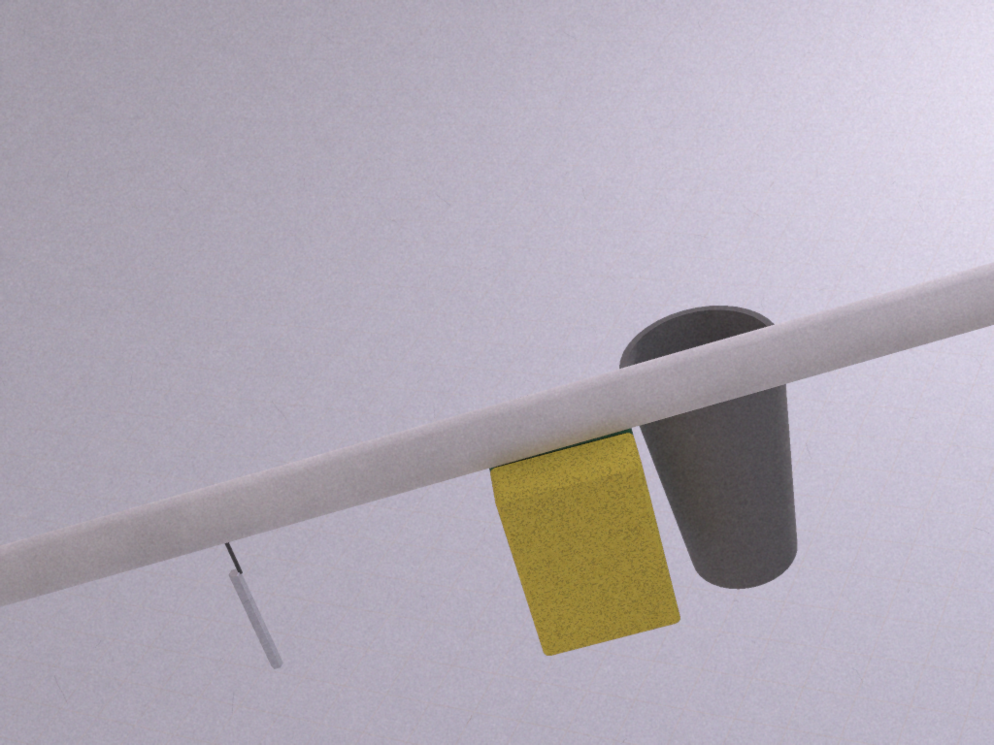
> what is the distance from camera to the point at (x=136, y=374) minus the distance to the point at (x=595, y=440)
Tell me briefly.
84.0 centimetres more distance.
> Quick check: how far is the cup near (x=724, y=460) from the point at (x=973, y=320)? Tell me briefly.
10.9 centimetres or so.
> how far apart the sponge near (x=585, y=542) and the point at (x=595, y=440)
Tell me briefly.
approx 3.9 centimetres
> Estimate the camera's range to the point at (x=759, y=535). Tell me briefly.
Depth: 72.0 centimetres.
> Is the separation between the cup near (x=724, y=460) and the camera under 100 centimetres?
yes
> Estimate the real-world distance between the point at (x=585, y=384) and the point at (x=67, y=502). Tell me briefly.
82.2 centimetres
